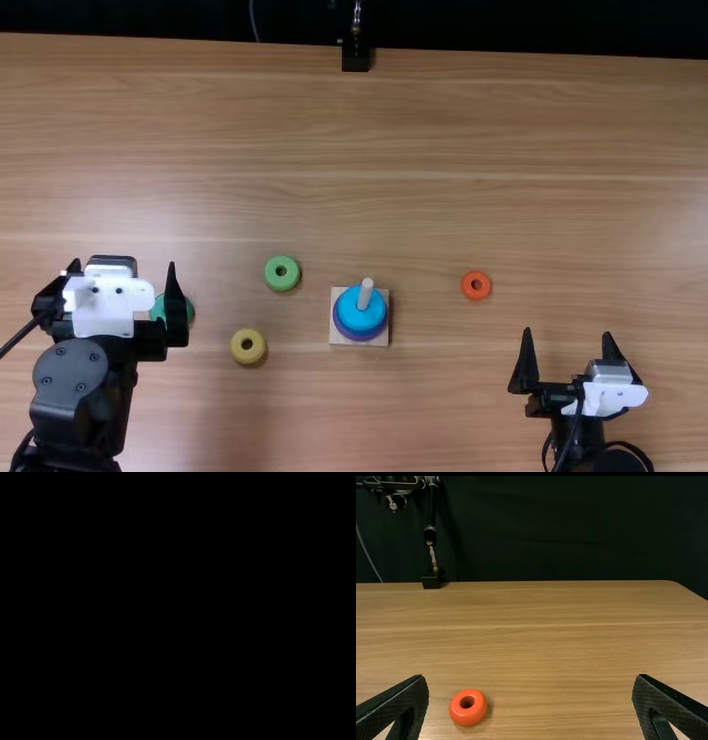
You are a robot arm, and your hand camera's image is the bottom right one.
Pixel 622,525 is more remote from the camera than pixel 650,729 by 551 mm.
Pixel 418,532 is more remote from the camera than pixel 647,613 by 187 mm.
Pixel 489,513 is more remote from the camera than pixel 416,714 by 541 mm.
